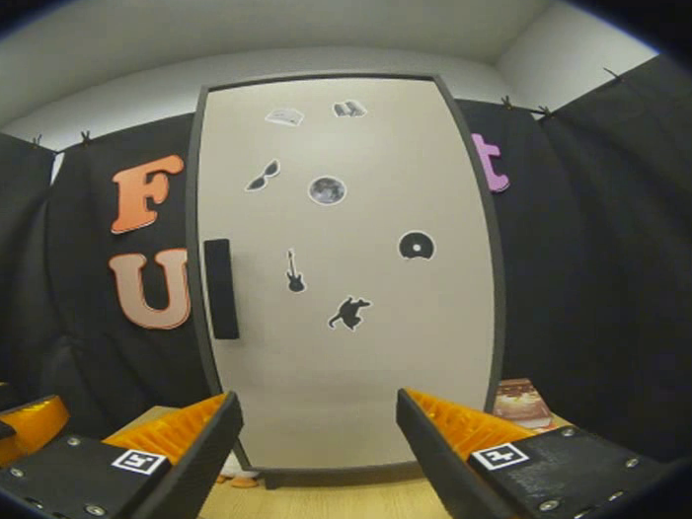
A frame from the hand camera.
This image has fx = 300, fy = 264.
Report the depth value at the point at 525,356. 0.956 m
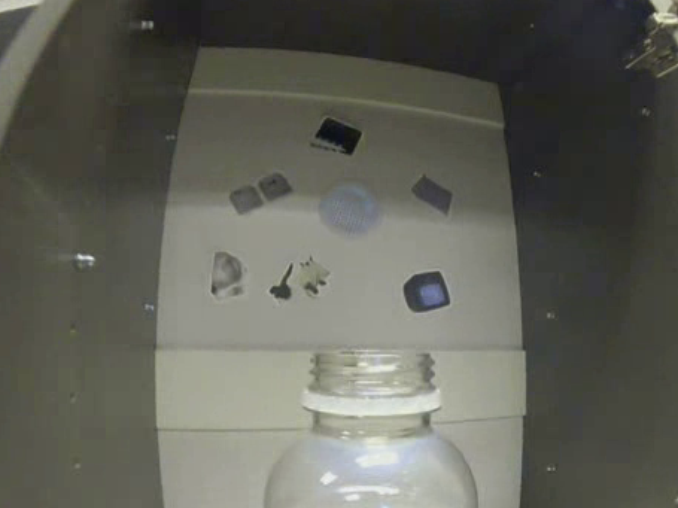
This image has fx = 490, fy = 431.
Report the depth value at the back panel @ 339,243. 0.462 m
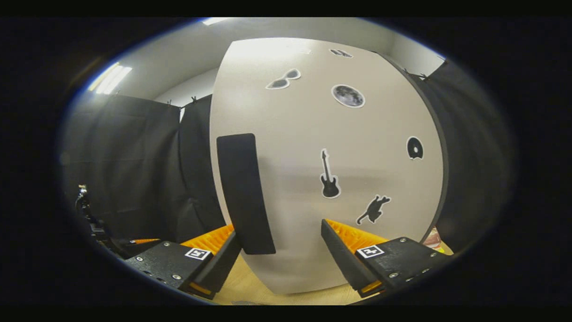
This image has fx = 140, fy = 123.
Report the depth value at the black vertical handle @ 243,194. 0.114 m
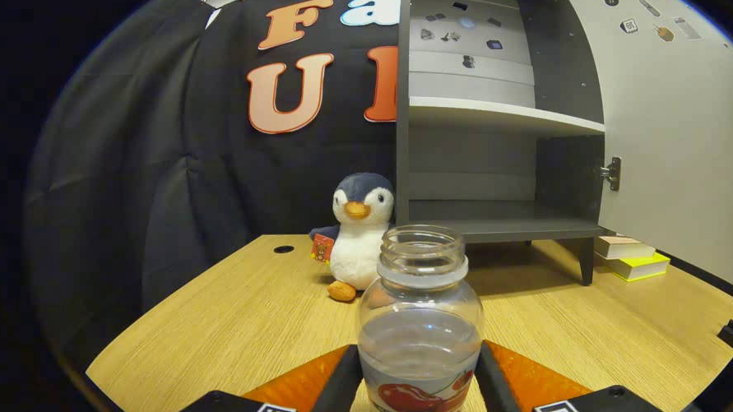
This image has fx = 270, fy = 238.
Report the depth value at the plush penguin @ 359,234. 0.425 m
